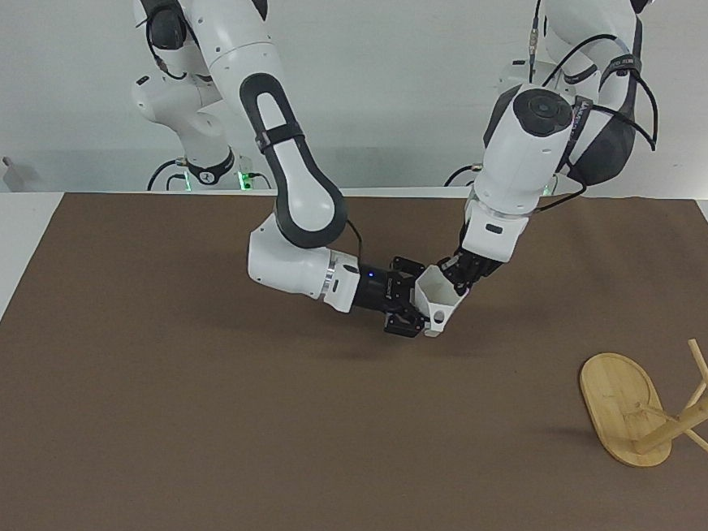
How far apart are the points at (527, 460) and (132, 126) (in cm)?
167.3
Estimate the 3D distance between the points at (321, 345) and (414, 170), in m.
1.200
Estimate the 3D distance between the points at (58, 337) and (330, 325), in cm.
54.2
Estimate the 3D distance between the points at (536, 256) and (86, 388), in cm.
97.0
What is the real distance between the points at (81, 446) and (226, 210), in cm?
59.9
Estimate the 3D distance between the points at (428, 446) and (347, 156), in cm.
132.7
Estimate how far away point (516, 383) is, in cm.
95.9
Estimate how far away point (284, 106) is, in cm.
70.4
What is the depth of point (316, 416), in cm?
91.0
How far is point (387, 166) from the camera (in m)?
1.959
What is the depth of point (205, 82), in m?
1.082
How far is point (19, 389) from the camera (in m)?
0.928
